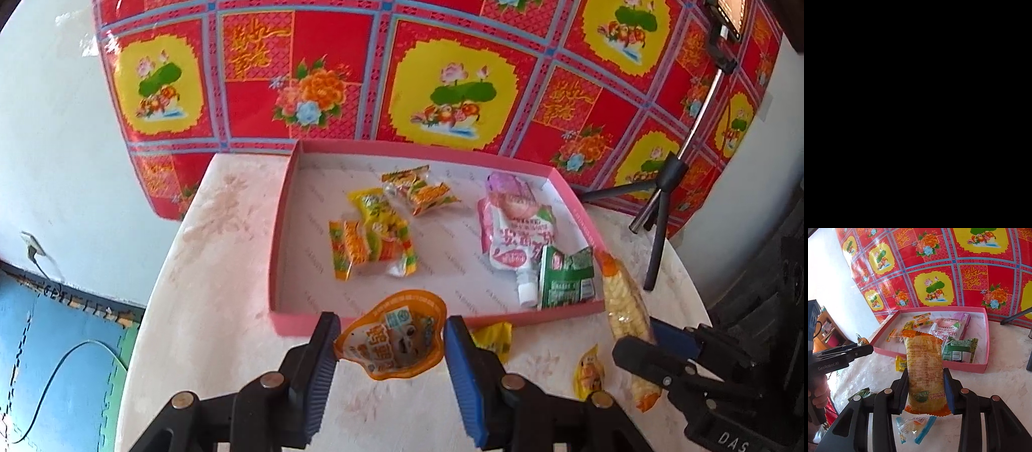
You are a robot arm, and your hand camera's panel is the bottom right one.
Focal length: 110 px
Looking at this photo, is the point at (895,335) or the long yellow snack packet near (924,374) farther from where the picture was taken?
point at (895,335)
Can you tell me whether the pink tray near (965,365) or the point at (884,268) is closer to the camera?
pink tray near (965,365)
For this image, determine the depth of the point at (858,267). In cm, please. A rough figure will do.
31
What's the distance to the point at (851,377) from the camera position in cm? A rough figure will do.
24
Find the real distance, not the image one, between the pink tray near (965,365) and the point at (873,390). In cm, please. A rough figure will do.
19
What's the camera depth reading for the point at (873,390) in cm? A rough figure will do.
20
